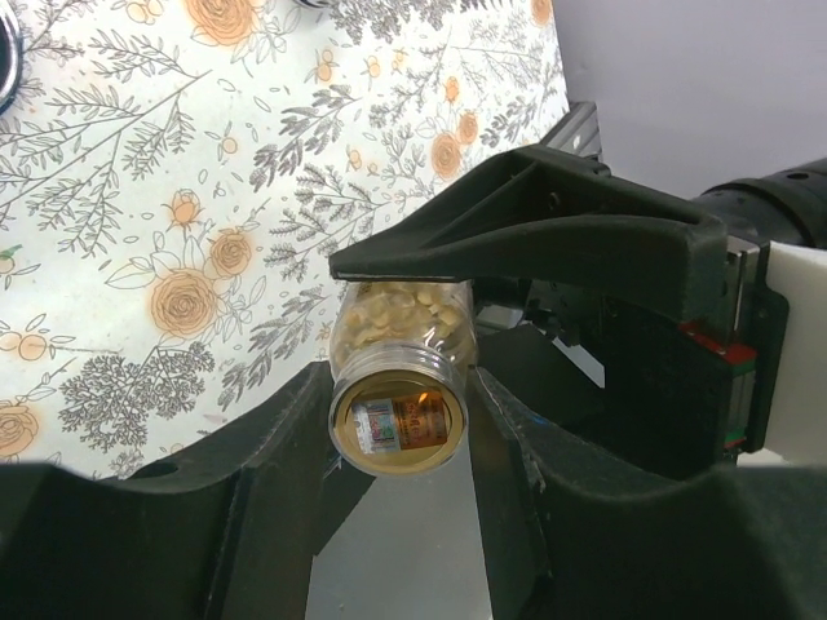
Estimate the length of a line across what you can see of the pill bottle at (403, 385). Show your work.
Physical size ≈ 6.1 cm
Edge pixels: (403, 282), (403, 474)
Size in pixels = 474 - 282 = 192 px
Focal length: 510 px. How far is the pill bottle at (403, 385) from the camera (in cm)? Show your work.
Distance = focal length · physical size / size in pixels = 510 · 6.1 / 192 = 16.2 cm
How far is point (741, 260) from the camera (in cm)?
11.4
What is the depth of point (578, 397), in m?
0.176
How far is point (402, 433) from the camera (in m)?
0.142
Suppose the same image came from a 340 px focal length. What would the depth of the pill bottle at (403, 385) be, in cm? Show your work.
Distance = focal length · physical size / size in pixels = 340 · 6.1 / 192 = 10.8 cm
